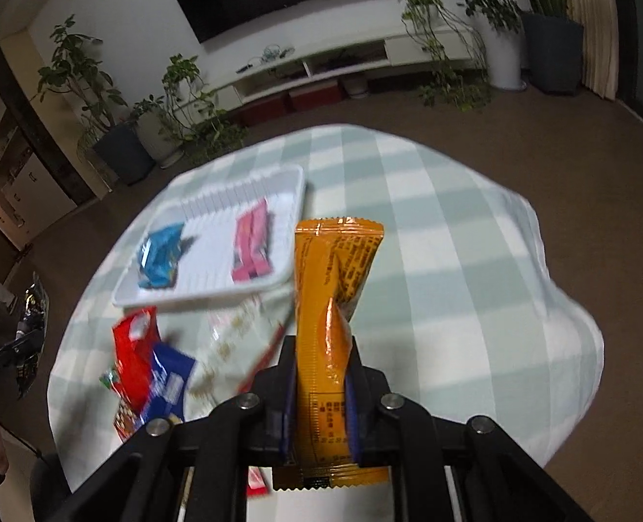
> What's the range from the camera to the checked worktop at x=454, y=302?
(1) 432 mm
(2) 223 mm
2
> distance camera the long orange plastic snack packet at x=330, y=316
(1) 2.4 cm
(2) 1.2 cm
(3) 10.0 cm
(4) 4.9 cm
3
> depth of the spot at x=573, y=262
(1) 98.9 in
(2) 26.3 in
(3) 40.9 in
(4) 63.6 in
2
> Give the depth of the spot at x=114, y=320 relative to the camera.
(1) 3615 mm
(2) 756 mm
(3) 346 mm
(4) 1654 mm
3
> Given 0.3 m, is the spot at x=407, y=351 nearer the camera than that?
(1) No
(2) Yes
2
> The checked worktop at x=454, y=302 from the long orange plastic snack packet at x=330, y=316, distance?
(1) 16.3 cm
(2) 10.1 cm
1
